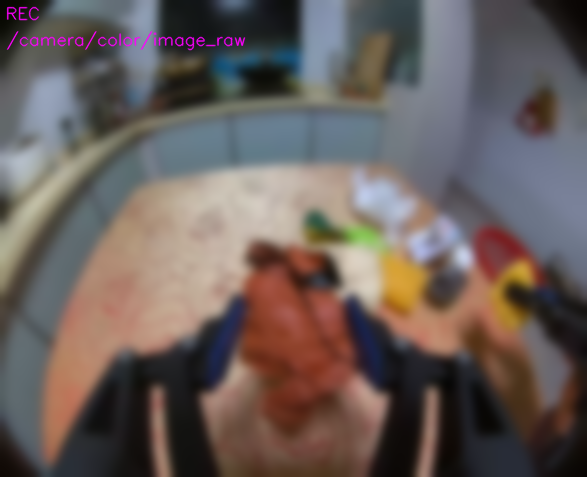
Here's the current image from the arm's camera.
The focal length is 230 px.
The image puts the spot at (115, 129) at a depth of 73.7 centimeters.
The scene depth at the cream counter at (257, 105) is 82.5 centimeters.
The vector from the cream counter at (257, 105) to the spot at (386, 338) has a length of 99.4 centimeters.
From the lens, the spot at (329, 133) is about 97.8 centimeters away.
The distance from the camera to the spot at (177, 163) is 89.7 centimeters.
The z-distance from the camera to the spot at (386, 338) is 7.8 centimeters.
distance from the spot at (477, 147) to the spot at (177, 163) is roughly 245.2 centimeters
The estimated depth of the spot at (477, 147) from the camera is 149.6 centimeters.
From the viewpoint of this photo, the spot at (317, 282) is 10.7 centimeters away.
